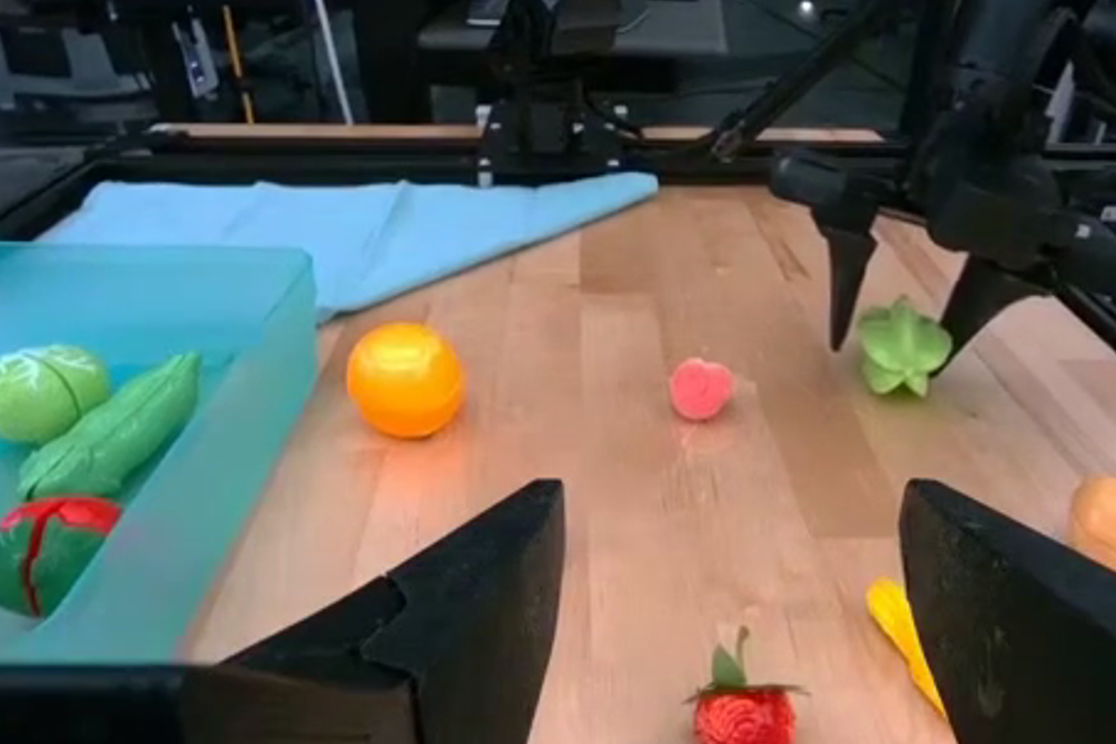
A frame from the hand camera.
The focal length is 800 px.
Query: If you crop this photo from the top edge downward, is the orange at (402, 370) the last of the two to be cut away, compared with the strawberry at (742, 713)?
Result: No.
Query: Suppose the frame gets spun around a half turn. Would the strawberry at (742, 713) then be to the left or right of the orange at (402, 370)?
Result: Left.
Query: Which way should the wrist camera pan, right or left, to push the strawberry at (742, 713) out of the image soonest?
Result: Left.
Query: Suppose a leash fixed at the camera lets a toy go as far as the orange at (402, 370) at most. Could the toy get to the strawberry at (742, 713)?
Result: Yes.
